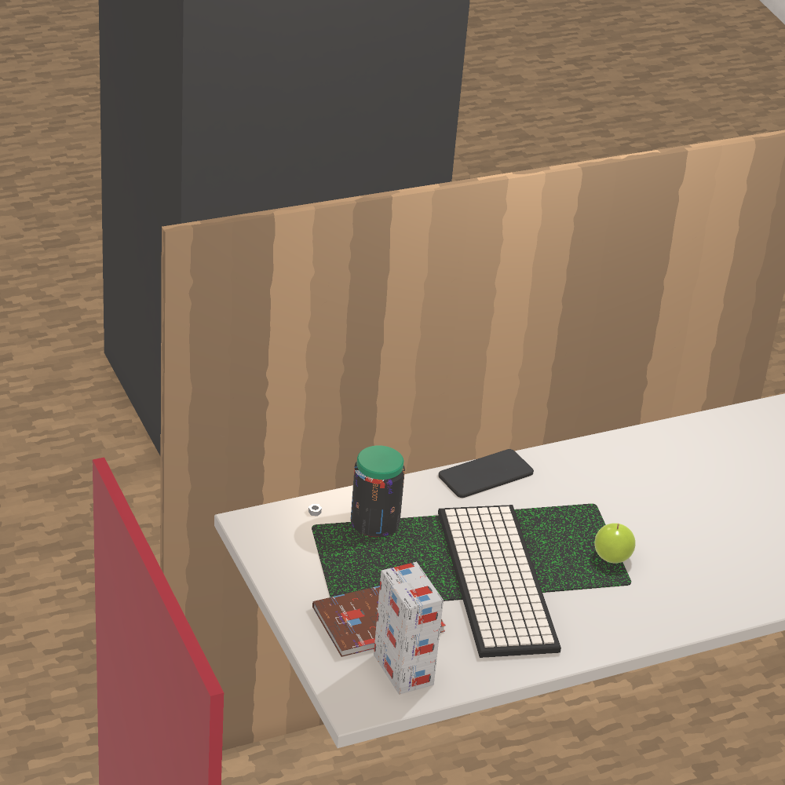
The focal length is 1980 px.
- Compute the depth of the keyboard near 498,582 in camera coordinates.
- The range from the camera to the keyboard near 498,582 is 3.22 m.
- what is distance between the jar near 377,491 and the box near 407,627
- The Euclidean distance from the jar near 377,491 to the box near 407,627 measures 0.37 m.
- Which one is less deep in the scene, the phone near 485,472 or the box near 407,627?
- From the camera's viewpoint, the closer of the phone near 485,472 and the box near 407,627 is the box.
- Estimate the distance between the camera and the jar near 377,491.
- From the viewpoint of this photo, the jar near 377,491 is 3.25 m away.
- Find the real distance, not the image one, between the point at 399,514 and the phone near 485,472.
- The estimated distance from the phone near 485,472 to the point at 399,514 is 0.22 m.
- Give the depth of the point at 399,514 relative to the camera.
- The estimated depth of the point at 399,514 from the camera is 3.31 m.
